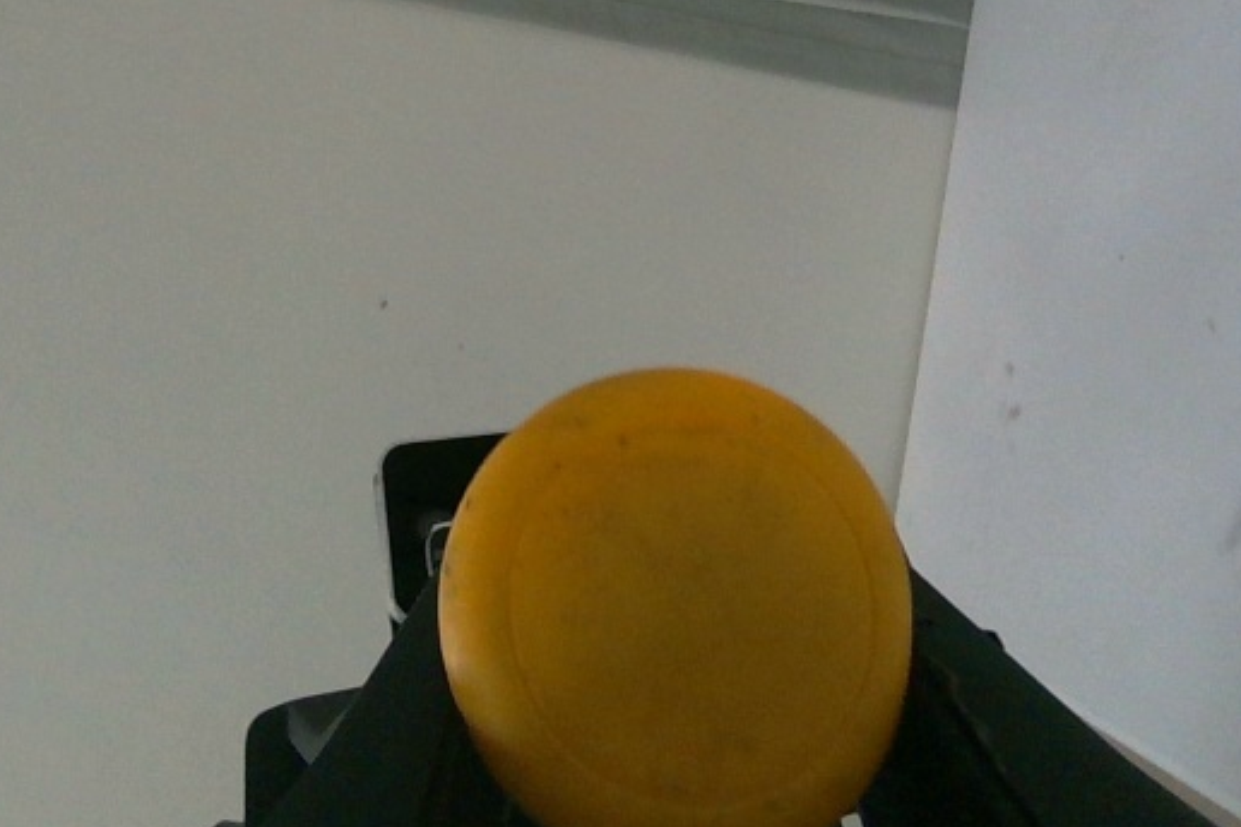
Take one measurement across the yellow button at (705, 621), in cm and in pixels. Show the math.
True size ≈ 3.4 cm
Edge pixels: (441, 621), (910, 621)
Size in the image = 910 - 441 = 469 px
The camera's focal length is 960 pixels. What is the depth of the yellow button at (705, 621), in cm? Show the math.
Distance = focal length · true size / size in the image = 960 · 3.4 / 469 = 7.0 cm
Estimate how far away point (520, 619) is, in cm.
6.8
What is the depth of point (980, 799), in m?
0.065
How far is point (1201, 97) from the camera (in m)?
0.461
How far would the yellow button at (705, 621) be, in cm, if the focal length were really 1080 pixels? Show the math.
Distance = focal length · true size / size in the image = 1080 · 3.4 / 469 = 7.8 cm
